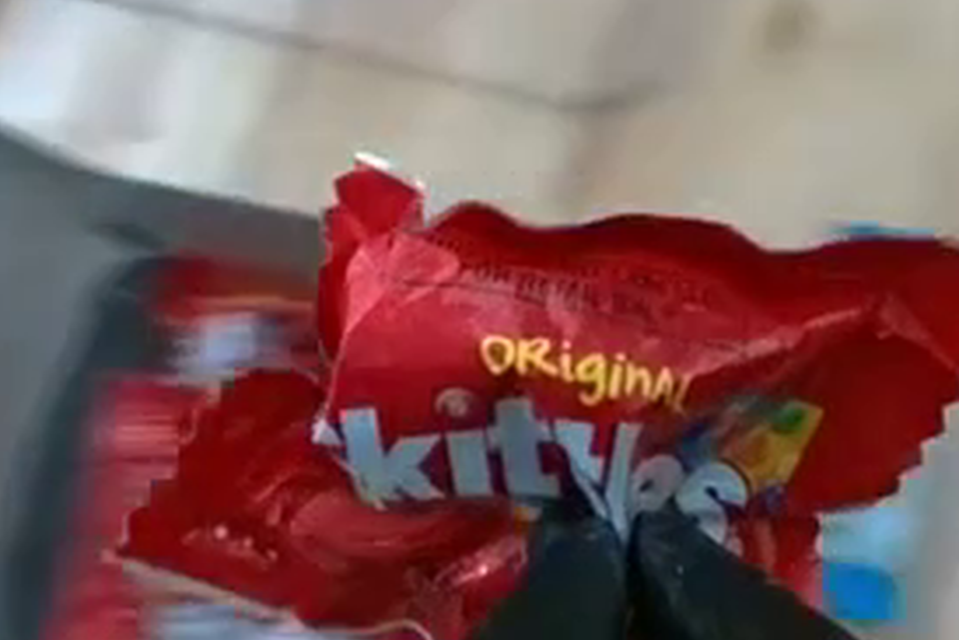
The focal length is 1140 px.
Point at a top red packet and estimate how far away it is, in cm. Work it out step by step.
Position in the image: (635, 365)
Edges: (323, 330), (948, 408)
Size in the image = √((948 − 323)² + (408 − 330)²) = 630 px
True size ≈ 6.3 cm
Distance = focal length × true size / size in the image = 1140 × 6.3 / 630 = 11.4 cm
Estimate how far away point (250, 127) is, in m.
0.34
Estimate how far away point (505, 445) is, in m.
0.11
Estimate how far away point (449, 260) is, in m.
0.11
